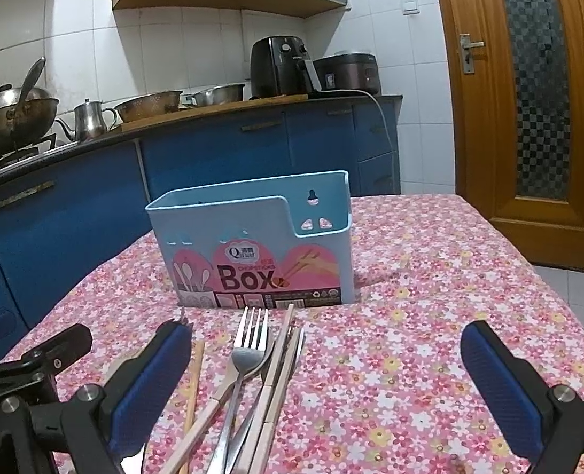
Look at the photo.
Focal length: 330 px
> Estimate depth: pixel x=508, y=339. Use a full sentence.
From the look of it, pixel x=508, y=339 is 195 mm from the camera.
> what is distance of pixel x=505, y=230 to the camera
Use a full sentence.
In this image, the depth of pixel x=505, y=230 is roughly 1306 mm.
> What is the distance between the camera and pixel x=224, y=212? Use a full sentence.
Pixel x=224, y=212 sits 272 mm from the camera.
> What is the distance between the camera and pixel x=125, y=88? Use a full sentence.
Along the camera's viewing axis, pixel x=125, y=88 is 1040 mm out.
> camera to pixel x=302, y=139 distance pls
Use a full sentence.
The estimated depth of pixel x=302, y=139 from the camera is 1051 mm.
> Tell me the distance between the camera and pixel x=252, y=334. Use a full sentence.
The depth at pixel x=252, y=334 is 256 mm.
